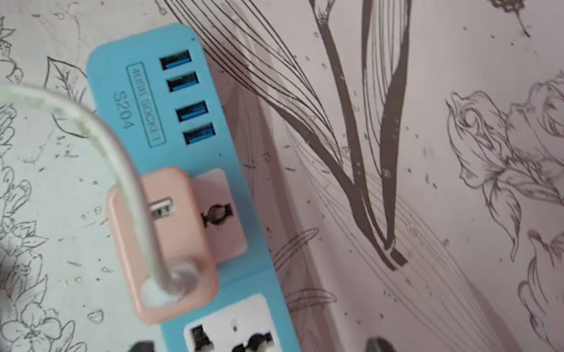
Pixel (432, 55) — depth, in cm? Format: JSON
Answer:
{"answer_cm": 23.2}
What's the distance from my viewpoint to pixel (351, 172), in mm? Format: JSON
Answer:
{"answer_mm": 220}
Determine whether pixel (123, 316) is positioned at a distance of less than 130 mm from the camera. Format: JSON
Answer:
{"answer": false}
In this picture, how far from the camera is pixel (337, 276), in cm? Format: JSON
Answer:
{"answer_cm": 21.6}
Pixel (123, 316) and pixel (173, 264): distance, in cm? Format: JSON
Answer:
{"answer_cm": 8.8}
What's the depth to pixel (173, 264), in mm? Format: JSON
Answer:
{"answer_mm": 126}
